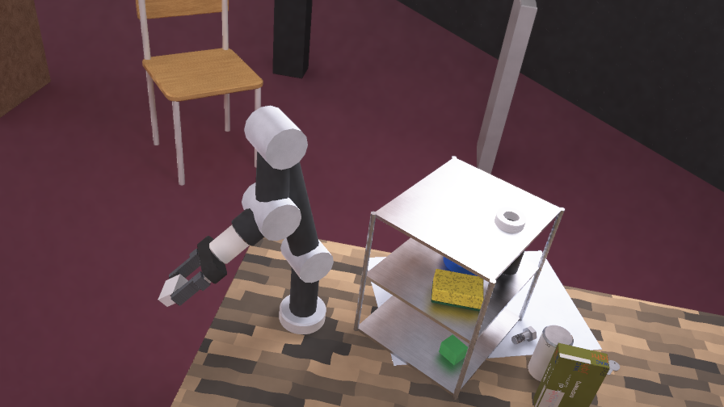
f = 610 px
- Compare the block at column 171, row 289 with the bolt at column 524, row 336: which one is closer to the camera?
= block
- Which of these is closer to the viewer: the can at column 547, row 349 or the surface at column 125, row 190?
= can at column 547, row 349
- ok so the surface at column 135, row 306 and the surface at column 558, row 366, which one is further away from the camera in this shot
= surface at column 135, row 306
- Can you measure the surface at column 135, row 306 to the bolt at column 524, row 336 (m)? Just the number.
= 1.44
- I'd like the distance from the camera to the surface at column 427, row 338. I need it in m. Just the number.
= 1.39
